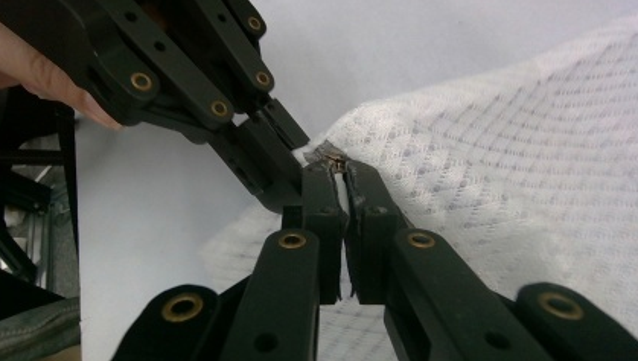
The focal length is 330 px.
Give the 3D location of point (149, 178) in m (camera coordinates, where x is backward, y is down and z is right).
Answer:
(-0.196, -0.001, -0.101)

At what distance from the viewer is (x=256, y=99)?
12.5 cm

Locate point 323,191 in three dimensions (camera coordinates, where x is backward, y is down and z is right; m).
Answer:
(-0.085, 0.003, 0.001)

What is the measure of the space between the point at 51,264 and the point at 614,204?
1.329 meters

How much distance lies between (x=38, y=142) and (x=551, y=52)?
1.454 meters

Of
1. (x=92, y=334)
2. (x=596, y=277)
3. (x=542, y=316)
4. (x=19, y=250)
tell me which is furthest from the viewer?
(x=19, y=250)

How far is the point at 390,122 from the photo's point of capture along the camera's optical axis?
92 millimetres

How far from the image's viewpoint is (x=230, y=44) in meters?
0.119

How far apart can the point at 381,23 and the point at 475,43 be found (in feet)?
0.189

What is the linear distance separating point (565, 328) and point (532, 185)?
0.319 feet

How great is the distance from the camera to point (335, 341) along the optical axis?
131mm

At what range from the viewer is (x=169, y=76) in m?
0.097

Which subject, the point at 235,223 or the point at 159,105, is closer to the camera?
the point at 159,105

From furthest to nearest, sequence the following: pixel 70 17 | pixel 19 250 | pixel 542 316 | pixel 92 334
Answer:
pixel 19 250, pixel 92 334, pixel 70 17, pixel 542 316

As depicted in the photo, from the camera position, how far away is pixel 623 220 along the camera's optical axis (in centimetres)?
12.1

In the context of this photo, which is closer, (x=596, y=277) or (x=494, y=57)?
(x=596, y=277)

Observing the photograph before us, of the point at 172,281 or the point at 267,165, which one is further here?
the point at 172,281

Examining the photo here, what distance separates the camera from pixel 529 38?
0.169 metres

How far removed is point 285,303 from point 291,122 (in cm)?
8.5

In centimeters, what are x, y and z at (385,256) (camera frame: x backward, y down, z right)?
(-7.7, 1.8, 1.5)

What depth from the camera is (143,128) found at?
0.711ft

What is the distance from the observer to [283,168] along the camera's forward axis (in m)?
0.114

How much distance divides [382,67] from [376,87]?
1.5 centimetres
